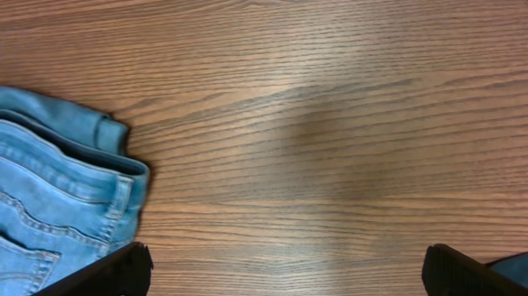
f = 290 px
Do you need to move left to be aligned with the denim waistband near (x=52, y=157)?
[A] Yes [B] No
[A]

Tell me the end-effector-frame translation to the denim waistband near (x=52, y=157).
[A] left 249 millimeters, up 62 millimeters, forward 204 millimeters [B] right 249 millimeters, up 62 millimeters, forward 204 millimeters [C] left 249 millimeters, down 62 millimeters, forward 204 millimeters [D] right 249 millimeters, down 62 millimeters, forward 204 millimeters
[C]

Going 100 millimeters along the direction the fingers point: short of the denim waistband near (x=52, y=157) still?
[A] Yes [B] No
[A]

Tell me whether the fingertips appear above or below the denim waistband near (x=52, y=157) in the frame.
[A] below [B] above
[A]

